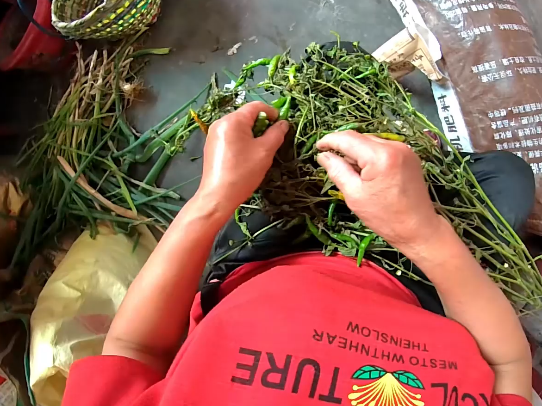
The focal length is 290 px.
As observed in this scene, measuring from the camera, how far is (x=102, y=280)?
0.587 m

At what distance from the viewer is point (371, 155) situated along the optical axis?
20.1cm

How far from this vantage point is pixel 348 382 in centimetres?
15.6

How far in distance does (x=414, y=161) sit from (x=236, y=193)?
15.4cm

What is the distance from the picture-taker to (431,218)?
0.674ft

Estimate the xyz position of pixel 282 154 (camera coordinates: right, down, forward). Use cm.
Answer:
(1.2, -5.3, 30.9)

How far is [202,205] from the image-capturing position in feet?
0.809

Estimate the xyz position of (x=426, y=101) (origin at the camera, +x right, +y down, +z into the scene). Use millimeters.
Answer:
(457, -315, 721)

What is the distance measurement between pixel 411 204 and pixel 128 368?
0.912 feet

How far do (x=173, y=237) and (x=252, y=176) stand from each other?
0.090 metres

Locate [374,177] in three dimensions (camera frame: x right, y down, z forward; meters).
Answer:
(0.077, -0.020, 0.205)

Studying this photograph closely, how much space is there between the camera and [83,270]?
58.5 centimetres

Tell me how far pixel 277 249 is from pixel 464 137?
0.541 metres

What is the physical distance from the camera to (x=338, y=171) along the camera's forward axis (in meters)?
0.236

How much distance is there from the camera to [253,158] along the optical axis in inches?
9.78

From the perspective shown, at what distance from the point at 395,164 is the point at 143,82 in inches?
30.95

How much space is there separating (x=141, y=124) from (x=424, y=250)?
805 mm

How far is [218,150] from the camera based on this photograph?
25.0cm
